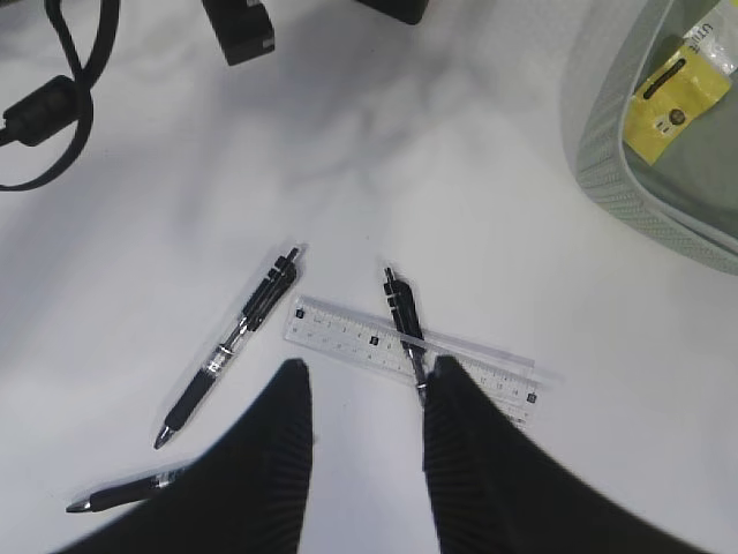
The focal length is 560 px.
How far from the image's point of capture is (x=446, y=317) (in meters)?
0.36

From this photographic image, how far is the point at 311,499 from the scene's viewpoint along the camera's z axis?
353 millimetres

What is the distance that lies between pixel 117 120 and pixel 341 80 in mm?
144

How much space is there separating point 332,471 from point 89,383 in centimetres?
16.0

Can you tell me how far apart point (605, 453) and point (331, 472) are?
0.17 metres

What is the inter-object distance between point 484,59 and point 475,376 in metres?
0.20

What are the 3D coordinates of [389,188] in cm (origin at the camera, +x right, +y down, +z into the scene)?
(1.1, -4.2, 36.1)

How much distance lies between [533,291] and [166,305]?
231mm

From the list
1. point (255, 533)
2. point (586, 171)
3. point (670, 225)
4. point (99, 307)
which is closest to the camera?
point (255, 533)

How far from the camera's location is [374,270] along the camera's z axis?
35.9cm

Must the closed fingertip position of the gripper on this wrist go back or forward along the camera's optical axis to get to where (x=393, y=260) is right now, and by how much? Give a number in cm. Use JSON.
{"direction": "forward", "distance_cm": 23.8}

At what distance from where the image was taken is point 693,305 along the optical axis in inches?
14.17

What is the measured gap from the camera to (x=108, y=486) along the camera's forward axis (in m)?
0.35

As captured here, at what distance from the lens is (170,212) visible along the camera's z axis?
1.175 feet

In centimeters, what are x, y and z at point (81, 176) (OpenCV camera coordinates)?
(-18.2, -4.9, 35.8)

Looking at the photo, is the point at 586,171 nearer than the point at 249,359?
Yes

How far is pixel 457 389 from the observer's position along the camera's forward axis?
0.10 m

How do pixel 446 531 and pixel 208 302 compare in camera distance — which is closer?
pixel 446 531

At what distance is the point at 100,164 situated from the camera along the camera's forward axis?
35.8cm

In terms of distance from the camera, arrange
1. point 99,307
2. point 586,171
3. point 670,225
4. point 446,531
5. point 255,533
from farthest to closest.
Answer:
point 99,307
point 586,171
point 670,225
point 446,531
point 255,533

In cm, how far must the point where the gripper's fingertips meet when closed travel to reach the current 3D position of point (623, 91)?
23.3

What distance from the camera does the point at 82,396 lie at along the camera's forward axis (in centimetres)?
35.3

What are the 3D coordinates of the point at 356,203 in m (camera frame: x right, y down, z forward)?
(-0.009, -0.033, 0.360)

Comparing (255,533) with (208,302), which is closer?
(255,533)

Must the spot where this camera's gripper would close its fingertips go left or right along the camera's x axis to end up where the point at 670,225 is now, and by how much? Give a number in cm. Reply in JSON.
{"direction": "right", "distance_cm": 15.1}

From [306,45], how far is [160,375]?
22.7 cm

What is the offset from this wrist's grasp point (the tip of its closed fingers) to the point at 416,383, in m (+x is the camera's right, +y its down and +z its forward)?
(0.029, 0.055, 0.232)
